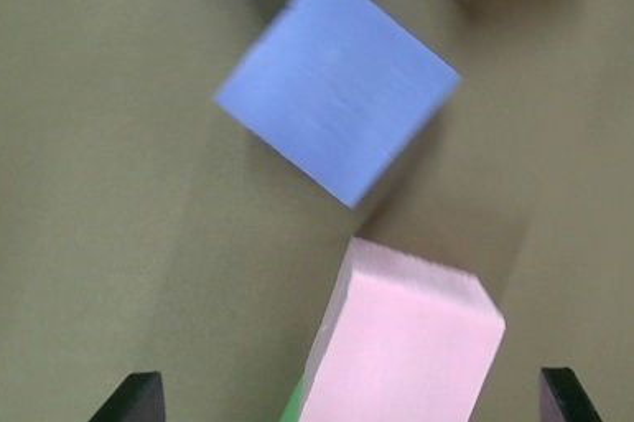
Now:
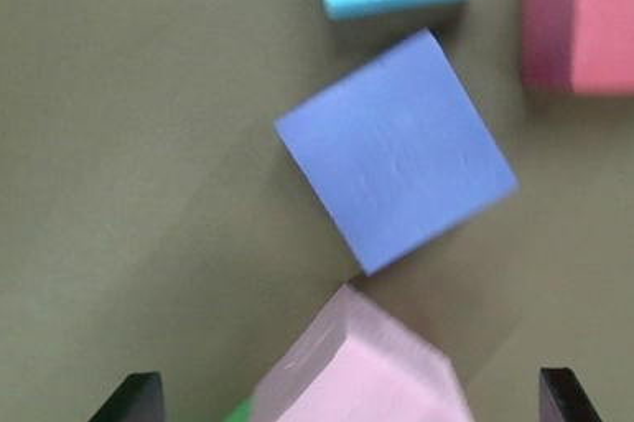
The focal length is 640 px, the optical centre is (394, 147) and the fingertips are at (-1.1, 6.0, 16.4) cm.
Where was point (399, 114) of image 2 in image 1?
[326, 51]
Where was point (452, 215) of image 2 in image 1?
[407, 125]
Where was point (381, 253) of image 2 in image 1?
[356, 185]
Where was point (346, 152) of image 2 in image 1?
[290, 102]
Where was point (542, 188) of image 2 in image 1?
[505, 82]
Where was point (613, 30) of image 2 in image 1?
out of view
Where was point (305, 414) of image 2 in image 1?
[341, 359]
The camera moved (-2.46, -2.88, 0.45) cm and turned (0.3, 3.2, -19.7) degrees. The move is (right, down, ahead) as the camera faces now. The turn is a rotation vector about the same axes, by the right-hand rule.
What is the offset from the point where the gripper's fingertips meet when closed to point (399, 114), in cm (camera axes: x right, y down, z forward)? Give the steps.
Same point in image 1: (326, 51)
Lens distortion: small
Corrected for the turn = (326, 51) rotated by (-0.3, -3.2, 19.7) degrees = (326, 30)
Parallax in y = 30 − 114 = -84 px
Pixels from centre = 30 − 147 = -117 px
Depth = (focal length × move down − pixels from centre × move ahead) ÷ parallax = (640 × (-2.88) − (-117) × 0.45) ÷ (-84) = (-1843.2 − (-52.65)) ÷ (-84) = -1790.55 ÷ (-84) = 21.3 cm
Right of the camera = (x − centre x) × depth ÷ focal length = (399 − 394) × 21.3 ÷ 640 = 0.2 cm
Down from the camera = (y − centre y) × depth ÷ focal length = (114 − 147) × 21.3 ÷ 640 = -1.1 cm
From the fingertips = (right, down, depth) − fingertips = (0.2, -1.1, 21.3) − (-1.1, 6.0, 16.4) = (1.3, -7.1, 4.9) cm
Between the fingers? no
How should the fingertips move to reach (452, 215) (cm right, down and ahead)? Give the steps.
Same point in image 1: (407, 125)
Lens distortion: small
Corrected for the turn = (407, 125) rotated by (-0.3, -3.2, 19.7) degrees = (378, 128)
Parallax in y = 128 − 215 = -87 px
Pixels from centre = 128 − 147 = -19 px
Depth = (focal length × move down − pixels from centre × move ahead) ÷ parallax = (640 × (-2.88) − (-19) × 0.45) ÷ (-87) = (-1843.2 − (-8.55)) ÷ (-87) = -1834.65 ÷ (-87) = 21.1 cm
Right of the camera = (x − centre x) × depth ÷ focal length = (452 − 394) × 21.1 ÷ 640 = 1.9 cm
Down from the camera = (y − centre y) × depth ÷ focal length = (215 − 147) × 21.1 ÷ 640 = 2.2 cm
From the fingertips = (right, down, depth) − fingertips = (1.9, 2.2, 21.1) − (-1.1, 6.0, 16.4) = (3.0, -3.8, 4.7) cm
Between the fingers? no
